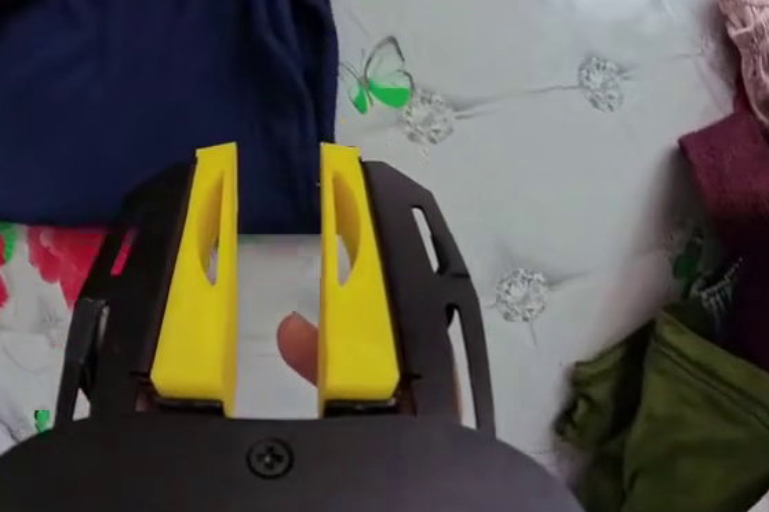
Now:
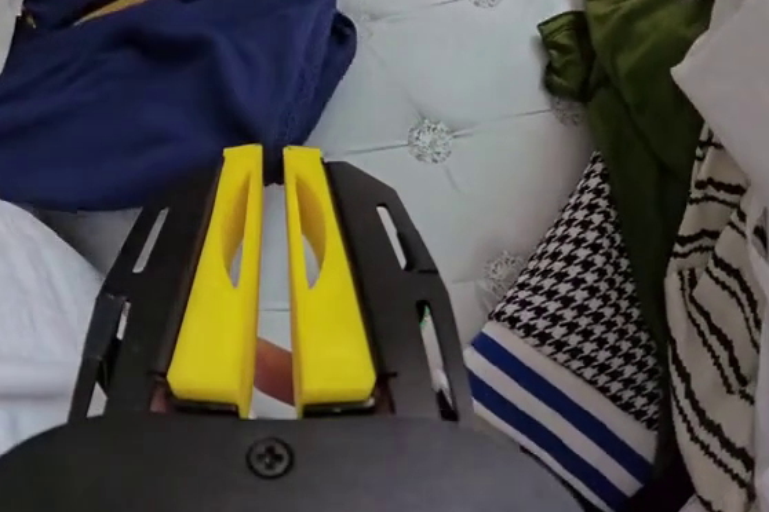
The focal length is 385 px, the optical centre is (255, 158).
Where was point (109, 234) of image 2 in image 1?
hidden
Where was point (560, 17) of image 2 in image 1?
[611, 354]
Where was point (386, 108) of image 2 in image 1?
hidden
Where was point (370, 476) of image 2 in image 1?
on the gripper
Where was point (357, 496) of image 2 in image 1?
on the gripper
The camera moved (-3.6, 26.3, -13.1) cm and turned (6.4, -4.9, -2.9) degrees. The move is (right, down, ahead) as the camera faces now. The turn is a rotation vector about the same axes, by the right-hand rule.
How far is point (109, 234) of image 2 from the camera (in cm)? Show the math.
In image 1: hidden, so can't triangulate
Estimated depth ~ 39.8 cm
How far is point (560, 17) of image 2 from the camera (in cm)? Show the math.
In image 1: (611, 354)
Lens distortion: too large to triangulate
Estimated depth ~ 25.1 cm
